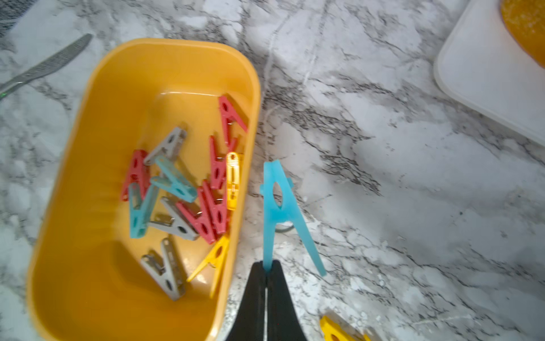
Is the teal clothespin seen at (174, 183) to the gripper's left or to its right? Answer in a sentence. In the photo, the teal clothespin seen at (174, 183) is found to the left of the gripper.
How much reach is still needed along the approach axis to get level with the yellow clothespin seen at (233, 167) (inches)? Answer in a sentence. Looking down the gripper's axis, the fingertips are behind the yellow clothespin seen at (233, 167) by 4.3 in.
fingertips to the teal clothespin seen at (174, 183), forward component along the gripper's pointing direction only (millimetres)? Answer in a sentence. For the fingertips to be even with the teal clothespin seen at (174, 183), the arm must advance 108 mm.
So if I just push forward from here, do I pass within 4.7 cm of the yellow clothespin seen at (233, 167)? Yes.
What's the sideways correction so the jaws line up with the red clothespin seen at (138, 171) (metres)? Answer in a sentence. The left/right gap between the gripper fingers and the red clothespin seen at (138, 171) measures 0.142 m to the left.
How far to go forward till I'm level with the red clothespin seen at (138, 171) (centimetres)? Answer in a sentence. The remaining forward travel before the fingers are even with the red clothespin seen at (138, 171) is 12.3 cm.
